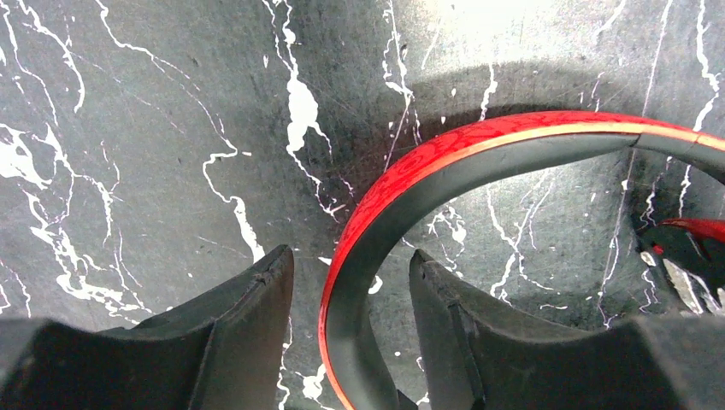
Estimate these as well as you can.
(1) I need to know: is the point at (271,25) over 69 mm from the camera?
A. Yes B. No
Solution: A
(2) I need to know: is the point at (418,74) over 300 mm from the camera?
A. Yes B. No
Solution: B
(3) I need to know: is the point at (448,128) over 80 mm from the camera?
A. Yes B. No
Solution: A
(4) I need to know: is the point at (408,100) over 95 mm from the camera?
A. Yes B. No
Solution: A
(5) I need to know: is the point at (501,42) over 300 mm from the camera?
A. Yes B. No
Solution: B
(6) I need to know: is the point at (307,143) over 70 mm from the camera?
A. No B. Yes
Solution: B
